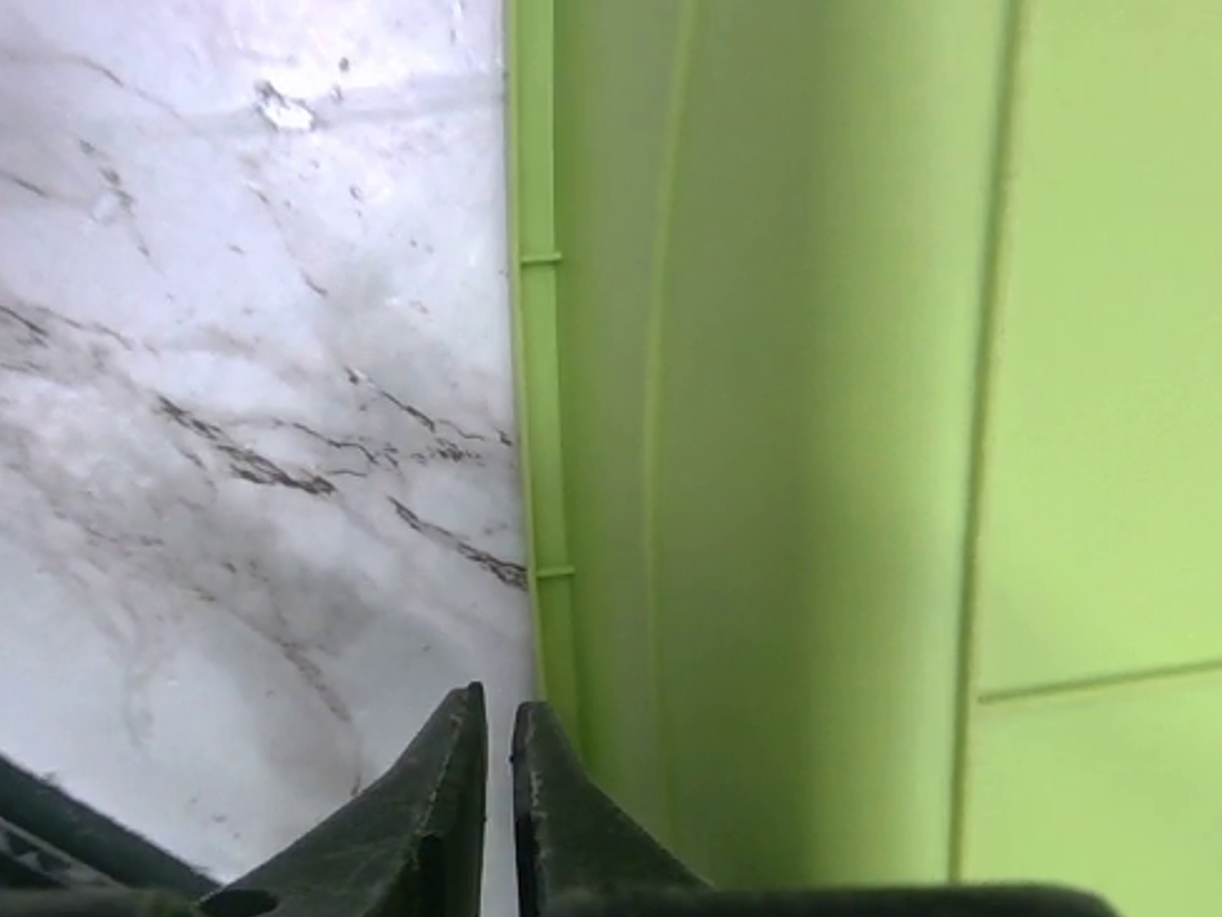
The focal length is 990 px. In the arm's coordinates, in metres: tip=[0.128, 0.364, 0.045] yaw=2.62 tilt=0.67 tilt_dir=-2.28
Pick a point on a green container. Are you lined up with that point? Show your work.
Green container: at (922, 296)
Going straight down, the gripper lands at: (483, 672)
Offset right in the image: about 0.038 m
Offset up in the image: about 0.058 m
Image right, in the arm's axes = (cos(yaw), sin(yaw)) = (cos(2.62), sin(2.62)) = (-0.867, 0.498)
Image up, in the arm's axes = (-sin(yaw), cos(yaw)) = (-0.498, -0.867)
Move = offset right * image right + offset up * image up = 0.038 * (-0.867, 0.498) + 0.058 * (-0.498, -0.867) = (-0.062, -0.031) m
Target = tip + move = (0.128, 0.364) + (-0.062, -0.031) = (0.066, 0.333) m
Distance to move = sqrt((-0.062)^2 + (-0.031)^2) = 0.069 m
Lined up (within 0.02 m)? 0.069 >= 0.02, so no
